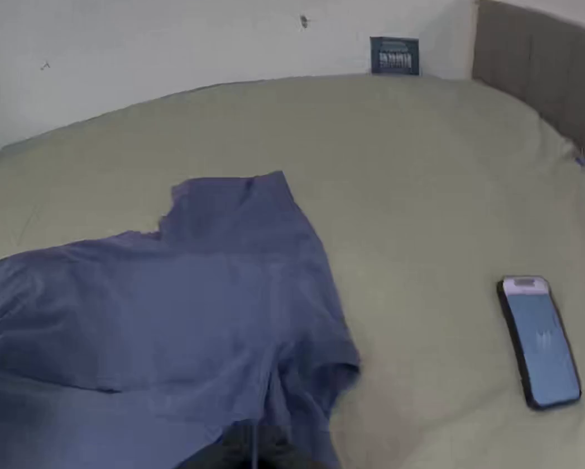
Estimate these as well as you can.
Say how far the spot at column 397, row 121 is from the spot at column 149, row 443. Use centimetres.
68.5 cm
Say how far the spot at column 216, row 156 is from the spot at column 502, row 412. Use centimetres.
55.9 cm
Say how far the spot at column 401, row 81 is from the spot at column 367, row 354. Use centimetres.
91.2 cm
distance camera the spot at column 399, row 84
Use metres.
Somewhere near 0.866 m.
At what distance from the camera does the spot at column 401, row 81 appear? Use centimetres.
It's roughly 90.6 cm from the lens.
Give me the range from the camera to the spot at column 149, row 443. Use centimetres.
19.7 cm, roughly.
